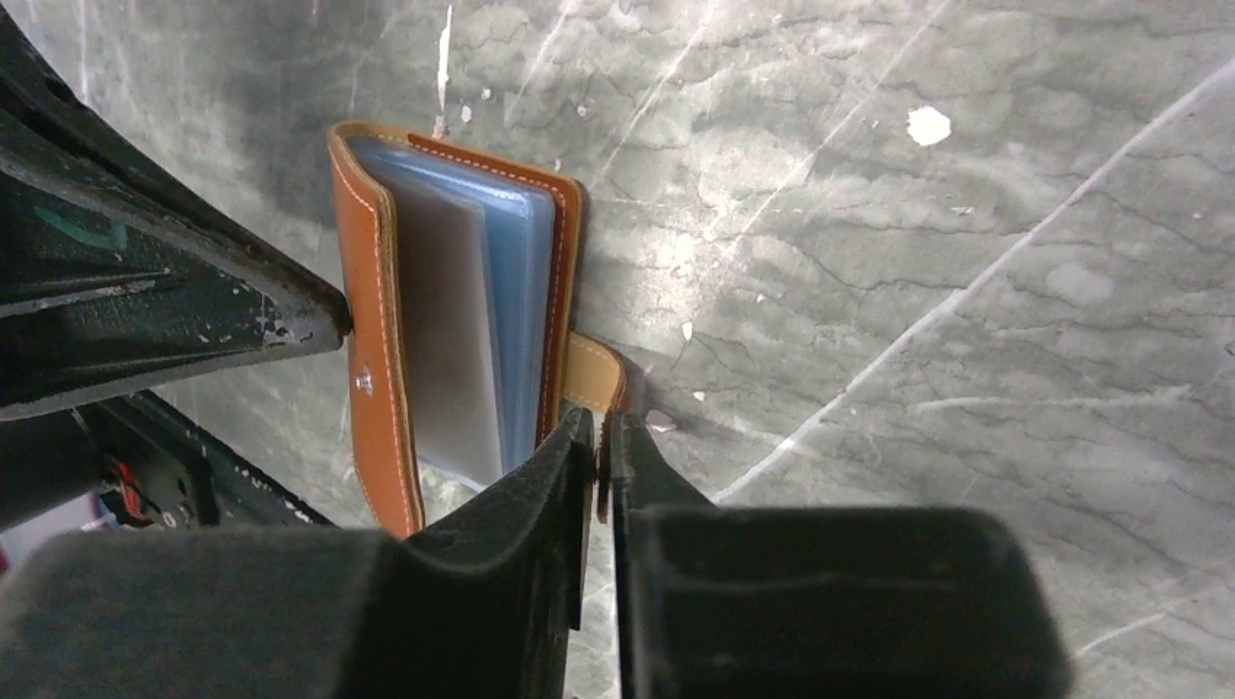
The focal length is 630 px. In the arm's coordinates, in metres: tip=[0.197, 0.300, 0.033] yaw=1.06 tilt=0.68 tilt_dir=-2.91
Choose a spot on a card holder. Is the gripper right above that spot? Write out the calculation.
Card holder: at (443, 321)
Where the gripper would land: (653, 385)
Offset right in the picture ≈ -0.059 m
Offset up in the picture ≈ 0.013 m
Picture right, in the arm's axes = (cos(yaw), sin(yaw)) = (cos(1.06), sin(1.06)) = (0.489, 0.872)
Picture up, in the arm's axes = (-sin(yaw), cos(yaw)) = (-0.872, 0.489)
Move = offset right × picture right + offset up × picture up = -0.059 × (0.489, 0.872) + 0.013 × (-0.872, 0.489) = (-0.040, -0.045) m
Target = tip + move = (0.197, 0.300) + (-0.040, -0.045) = (0.157, 0.255) m
Distance to move = √((-0.040)² + (-0.045)²) = 0.060 m
Lined up (within 0.02 m)? 0.060 ≥ 0.02, so no
